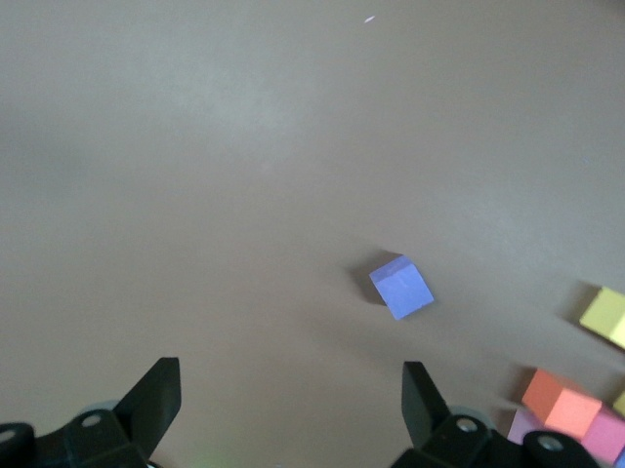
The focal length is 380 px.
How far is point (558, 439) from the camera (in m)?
0.096
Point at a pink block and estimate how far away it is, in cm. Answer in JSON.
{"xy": [604, 439], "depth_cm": 54.2}
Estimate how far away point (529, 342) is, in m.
0.579
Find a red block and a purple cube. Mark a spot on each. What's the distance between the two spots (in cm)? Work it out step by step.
Red block: pixel (559, 402), depth ≈ 52.9 cm
Purple cube: pixel (400, 285), depth ≈ 50.5 cm
Offset in the image plane ≈ 28.6 cm
Depth offset = 52.9 - 50.5 = 2.4 cm
Straight-line distance = √(offset in the image plane² + depth offset²) = √(28.6² + 2.4²) = 28.7 cm
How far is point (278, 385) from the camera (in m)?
0.590
